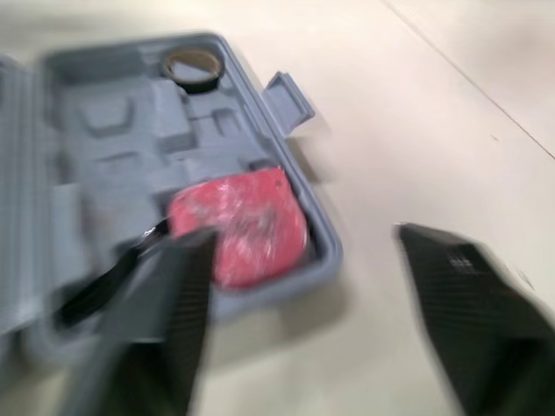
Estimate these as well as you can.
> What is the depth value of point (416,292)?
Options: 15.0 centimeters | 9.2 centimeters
9.2 centimeters
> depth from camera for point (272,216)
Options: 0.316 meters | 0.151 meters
0.151 meters
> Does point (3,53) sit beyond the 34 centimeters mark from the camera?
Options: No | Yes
No
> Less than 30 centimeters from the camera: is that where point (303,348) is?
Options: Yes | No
Yes
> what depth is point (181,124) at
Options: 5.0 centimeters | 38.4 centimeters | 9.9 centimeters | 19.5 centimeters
19.5 centimeters
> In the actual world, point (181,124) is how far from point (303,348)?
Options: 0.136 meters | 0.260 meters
0.136 meters
